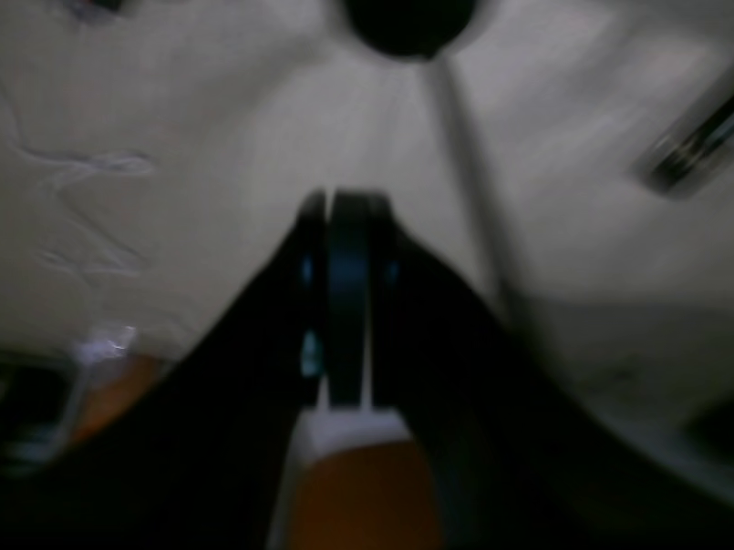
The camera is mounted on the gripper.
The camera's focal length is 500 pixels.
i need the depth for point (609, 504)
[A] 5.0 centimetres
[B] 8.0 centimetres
[A] 5.0 centimetres
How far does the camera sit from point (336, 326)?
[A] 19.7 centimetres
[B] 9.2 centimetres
[B] 9.2 centimetres
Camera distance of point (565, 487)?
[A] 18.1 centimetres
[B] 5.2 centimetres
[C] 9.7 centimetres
[B] 5.2 centimetres
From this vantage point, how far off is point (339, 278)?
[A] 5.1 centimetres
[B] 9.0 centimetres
[B] 9.0 centimetres
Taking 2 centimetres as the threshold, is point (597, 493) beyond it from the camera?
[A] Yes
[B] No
[A] Yes
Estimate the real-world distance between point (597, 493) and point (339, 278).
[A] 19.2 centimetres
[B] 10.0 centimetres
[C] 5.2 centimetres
[C] 5.2 centimetres
